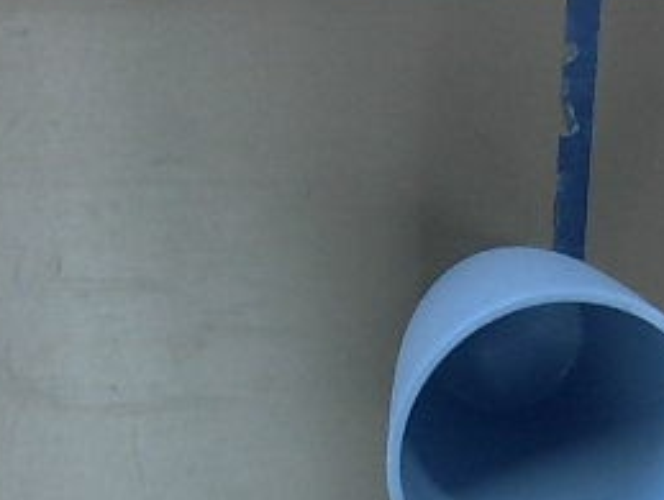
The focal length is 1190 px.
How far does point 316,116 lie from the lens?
35.2 cm

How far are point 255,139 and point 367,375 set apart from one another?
79 millimetres

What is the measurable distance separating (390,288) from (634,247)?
2.98 inches

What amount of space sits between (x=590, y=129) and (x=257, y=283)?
109 mm

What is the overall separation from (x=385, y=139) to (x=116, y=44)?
0.260 ft

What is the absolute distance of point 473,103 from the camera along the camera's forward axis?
1.151 feet

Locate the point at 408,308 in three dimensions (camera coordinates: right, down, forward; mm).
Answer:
(23, 18, 363)

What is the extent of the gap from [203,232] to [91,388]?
6.0cm

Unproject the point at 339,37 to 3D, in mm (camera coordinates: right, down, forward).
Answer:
(3, -60, 347)

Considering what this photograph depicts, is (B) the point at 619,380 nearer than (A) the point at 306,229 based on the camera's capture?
Yes

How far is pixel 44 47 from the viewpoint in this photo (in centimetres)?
34.9

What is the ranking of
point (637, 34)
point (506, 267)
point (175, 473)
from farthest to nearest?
point (175, 473) → point (637, 34) → point (506, 267)

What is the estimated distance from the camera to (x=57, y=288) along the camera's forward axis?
363 millimetres

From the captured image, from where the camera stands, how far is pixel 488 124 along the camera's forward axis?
35.2 cm

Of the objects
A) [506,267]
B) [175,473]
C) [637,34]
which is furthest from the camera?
[175,473]

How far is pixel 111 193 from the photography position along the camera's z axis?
0.357 m

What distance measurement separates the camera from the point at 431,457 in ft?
1.065

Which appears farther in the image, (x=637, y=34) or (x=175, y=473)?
(x=175, y=473)

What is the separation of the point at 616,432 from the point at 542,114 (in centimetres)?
9.6

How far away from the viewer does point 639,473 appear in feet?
0.990

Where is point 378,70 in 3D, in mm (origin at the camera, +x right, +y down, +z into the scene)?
(14, -51, 349)

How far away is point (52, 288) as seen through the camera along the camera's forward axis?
14.29 inches
